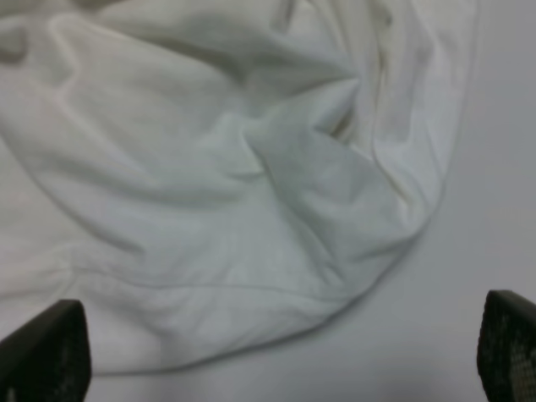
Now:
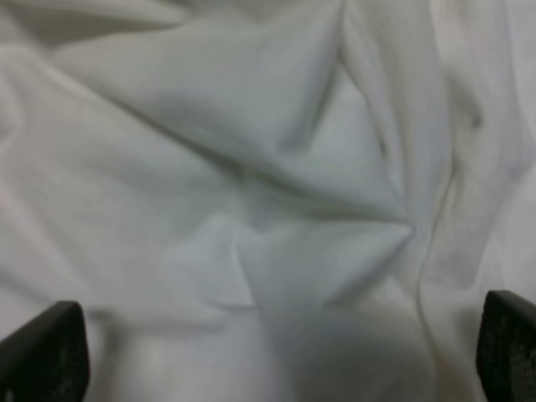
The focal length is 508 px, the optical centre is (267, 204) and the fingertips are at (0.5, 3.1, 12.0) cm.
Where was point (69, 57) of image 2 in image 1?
[110, 13]
